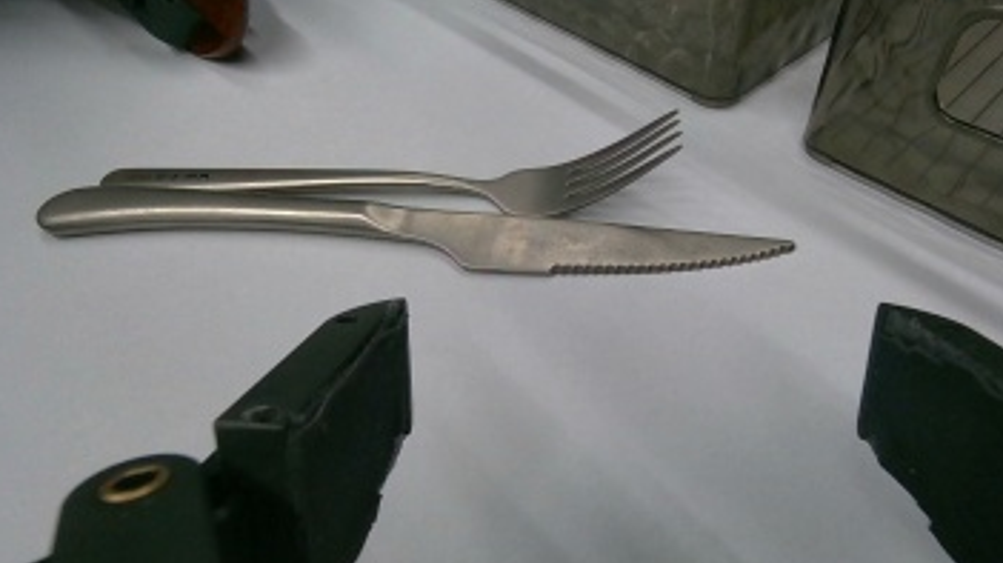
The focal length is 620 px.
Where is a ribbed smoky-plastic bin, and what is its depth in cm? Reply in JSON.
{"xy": [995, 104], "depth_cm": 22.1}
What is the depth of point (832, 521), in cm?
13.0
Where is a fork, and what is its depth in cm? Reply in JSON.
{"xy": [538, 192], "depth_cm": 19.7}
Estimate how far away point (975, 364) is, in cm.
7.6
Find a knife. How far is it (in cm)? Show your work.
Position in the image: (510, 244)
Endpoints: (45, 204), (739, 262)
Size in the image = sqrt((739 - 45)^2 + (262 - 204)^2) = 696 px
Actual size: about 21.6 cm
Distance = focal length * actual size / size in the image = 620 * 21.6 / 696 = 19.2 cm
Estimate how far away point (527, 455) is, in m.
0.142
